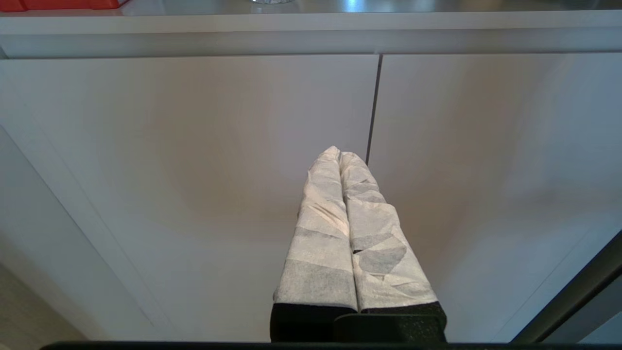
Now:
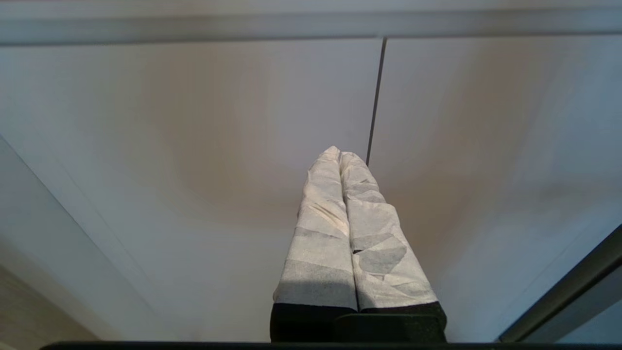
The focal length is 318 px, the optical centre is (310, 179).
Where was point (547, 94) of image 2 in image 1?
[535, 107]
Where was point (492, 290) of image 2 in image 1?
[490, 303]
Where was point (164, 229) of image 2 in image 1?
[166, 235]
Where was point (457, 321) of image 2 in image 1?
[456, 335]
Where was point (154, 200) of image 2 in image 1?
[158, 206]
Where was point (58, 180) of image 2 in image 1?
[65, 185]
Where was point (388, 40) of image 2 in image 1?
[385, 55]
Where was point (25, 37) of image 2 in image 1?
[46, 47]
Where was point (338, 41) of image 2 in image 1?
[338, 55]
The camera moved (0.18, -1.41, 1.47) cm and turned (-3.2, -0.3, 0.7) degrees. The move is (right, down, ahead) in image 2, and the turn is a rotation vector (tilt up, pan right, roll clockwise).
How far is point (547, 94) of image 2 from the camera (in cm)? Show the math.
In image 1: (535, 107)
Lens distortion: small
Corrected for the turn = (535, 107) rotated by (3.2, 0.3, -0.7) degrees = (540, 85)
Disparity in y = 85 − 94 = -9 px, too small to triangulate
Estimated depth ≈ 37.6 cm
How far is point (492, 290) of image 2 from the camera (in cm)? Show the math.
In image 1: (490, 303)
Lens distortion: small
Corrected for the turn = (490, 303) rotated by (3.2, 0.3, -0.7) degrees = (490, 281)
Disparity in y = 281 − 290 = -9 px, too small to triangulate
Estimated depth ≈ 71.1 cm
